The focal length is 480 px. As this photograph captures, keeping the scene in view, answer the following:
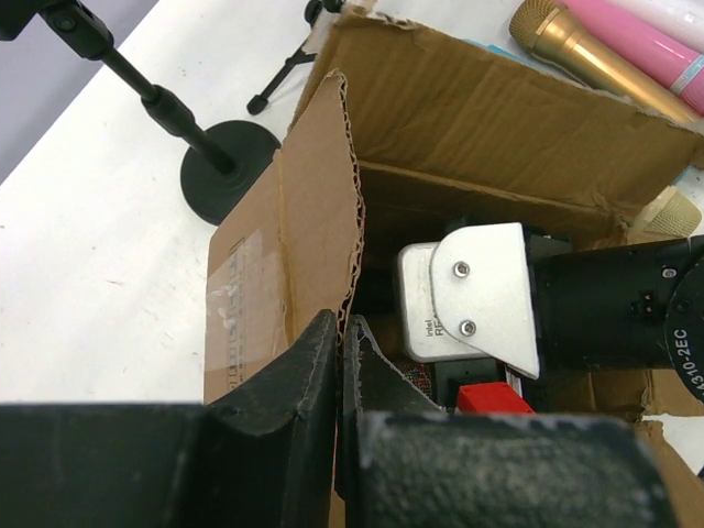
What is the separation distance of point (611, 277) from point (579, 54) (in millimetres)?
307

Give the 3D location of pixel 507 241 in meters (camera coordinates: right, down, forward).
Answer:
(0.053, -0.008, 0.162)

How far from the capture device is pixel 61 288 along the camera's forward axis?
1.615 ft

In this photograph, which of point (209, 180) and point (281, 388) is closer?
point (281, 388)

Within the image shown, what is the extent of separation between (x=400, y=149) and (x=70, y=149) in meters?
0.46

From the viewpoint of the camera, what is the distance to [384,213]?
27.2 cm

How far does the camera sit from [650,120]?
21.6 cm

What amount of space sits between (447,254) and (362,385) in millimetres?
85

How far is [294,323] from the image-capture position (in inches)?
6.65

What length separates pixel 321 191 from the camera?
0.16 metres

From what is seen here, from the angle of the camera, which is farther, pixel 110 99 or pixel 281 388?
pixel 110 99

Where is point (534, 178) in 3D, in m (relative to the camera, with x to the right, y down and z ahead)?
(0.095, -0.044, 0.247)

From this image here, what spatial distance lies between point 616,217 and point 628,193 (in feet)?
0.06

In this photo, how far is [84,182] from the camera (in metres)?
0.51

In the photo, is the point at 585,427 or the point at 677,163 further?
the point at 677,163

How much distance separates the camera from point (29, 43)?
1.579ft

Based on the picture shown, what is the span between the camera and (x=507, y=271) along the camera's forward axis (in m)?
0.16
